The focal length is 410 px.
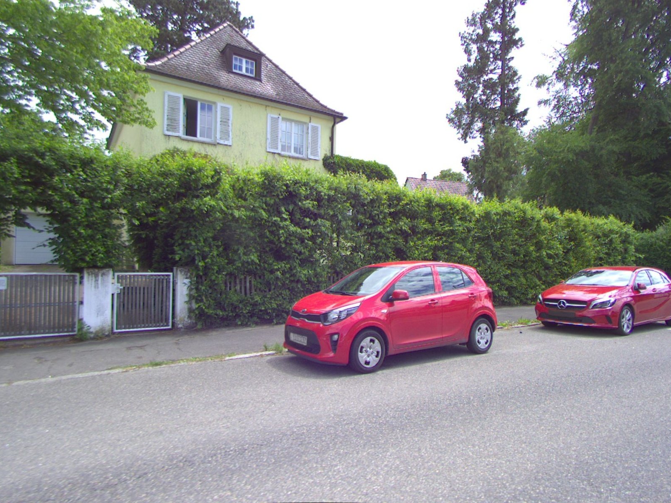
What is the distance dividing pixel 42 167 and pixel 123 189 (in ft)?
4.82

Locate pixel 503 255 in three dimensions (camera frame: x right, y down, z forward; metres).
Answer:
(5.33, 0.11, 13.34)

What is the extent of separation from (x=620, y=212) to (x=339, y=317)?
1162 inches

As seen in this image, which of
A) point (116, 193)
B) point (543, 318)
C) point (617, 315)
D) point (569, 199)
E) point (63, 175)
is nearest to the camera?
point (63, 175)

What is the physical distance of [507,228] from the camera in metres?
13.3

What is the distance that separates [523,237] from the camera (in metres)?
14.4

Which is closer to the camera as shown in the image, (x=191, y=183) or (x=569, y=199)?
(x=191, y=183)

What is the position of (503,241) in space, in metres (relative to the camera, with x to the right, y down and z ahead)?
(5.25, -0.30, 13.13)

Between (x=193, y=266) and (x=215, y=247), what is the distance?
0.57m

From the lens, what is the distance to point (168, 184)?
25.5ft

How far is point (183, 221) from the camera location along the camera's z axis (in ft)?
27.2

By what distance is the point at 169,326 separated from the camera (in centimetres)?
820

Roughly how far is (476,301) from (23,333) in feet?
25.2

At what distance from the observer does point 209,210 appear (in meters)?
8.20

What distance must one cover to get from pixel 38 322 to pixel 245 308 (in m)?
3.66

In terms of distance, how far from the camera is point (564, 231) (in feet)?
49.5

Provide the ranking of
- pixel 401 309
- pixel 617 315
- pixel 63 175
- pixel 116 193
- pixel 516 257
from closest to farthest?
pixel 401 309, pixel 63 175, pixel 116 193, pixel 617 315, pixel 516 257

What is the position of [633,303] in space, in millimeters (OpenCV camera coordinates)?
(6581, 1101, 9369)

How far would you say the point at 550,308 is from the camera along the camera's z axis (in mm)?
9482

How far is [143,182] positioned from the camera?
758 centimetres

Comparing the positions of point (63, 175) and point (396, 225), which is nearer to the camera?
point (63, 175)

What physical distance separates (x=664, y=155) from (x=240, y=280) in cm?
3728
